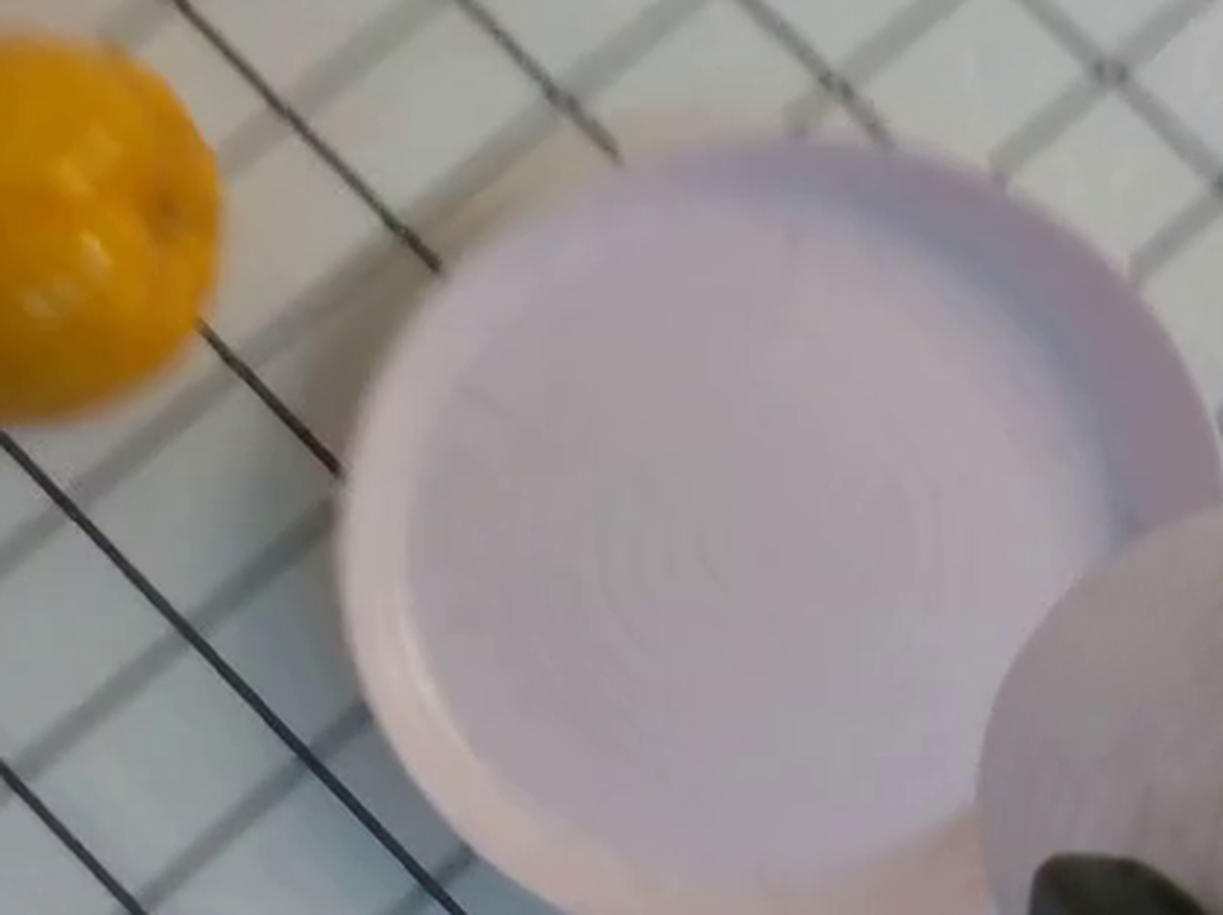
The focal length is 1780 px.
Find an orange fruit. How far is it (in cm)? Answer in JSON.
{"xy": [7, 241], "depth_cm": 31.5}
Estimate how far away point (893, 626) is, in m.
0.385
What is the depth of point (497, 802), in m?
0.374
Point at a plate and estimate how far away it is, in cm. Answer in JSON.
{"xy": [743, 456], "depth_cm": 38.7}
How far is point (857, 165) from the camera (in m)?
0.389
